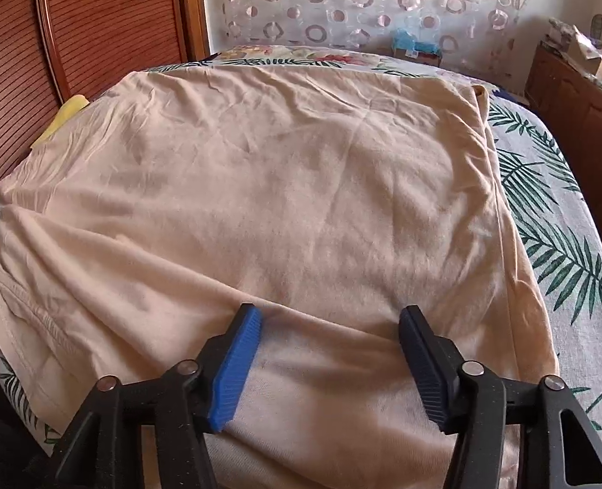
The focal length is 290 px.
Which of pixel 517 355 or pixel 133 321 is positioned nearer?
pixel 517 355

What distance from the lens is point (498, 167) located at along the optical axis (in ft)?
0.65

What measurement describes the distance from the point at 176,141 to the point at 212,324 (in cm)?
18.4

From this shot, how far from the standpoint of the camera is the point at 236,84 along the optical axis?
0.31m

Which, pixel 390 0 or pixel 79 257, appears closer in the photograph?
pixel 79 257

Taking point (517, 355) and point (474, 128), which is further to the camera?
point (474, 128)

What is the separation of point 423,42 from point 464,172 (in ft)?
6.41

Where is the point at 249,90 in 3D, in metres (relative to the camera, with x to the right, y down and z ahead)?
(-0.061, -0.172, 0.298)

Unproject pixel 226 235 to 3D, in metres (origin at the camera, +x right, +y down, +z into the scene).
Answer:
(-0.044, -0.005, 0.171)

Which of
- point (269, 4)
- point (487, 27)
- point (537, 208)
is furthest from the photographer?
point (269, 4)

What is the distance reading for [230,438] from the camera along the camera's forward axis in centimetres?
10.3

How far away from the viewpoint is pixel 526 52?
1.23 m

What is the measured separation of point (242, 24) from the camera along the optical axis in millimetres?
1743

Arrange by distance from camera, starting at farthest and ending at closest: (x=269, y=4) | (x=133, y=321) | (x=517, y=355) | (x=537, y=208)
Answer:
(x=269, y=4) > (x=537, y=208) > (x=133, y=321) > (x=517, y=355)

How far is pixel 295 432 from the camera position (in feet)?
0.34

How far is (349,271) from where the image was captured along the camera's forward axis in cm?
15.1

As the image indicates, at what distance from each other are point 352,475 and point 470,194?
0.17m

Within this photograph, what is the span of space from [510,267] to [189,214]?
0.639 feet

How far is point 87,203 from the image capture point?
202 millimetres

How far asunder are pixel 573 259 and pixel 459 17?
200.4cm

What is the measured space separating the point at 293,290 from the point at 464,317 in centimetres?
8.7

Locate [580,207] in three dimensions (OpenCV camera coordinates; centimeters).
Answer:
(25.6, -3.3, 18.0)

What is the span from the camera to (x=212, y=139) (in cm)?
23.8
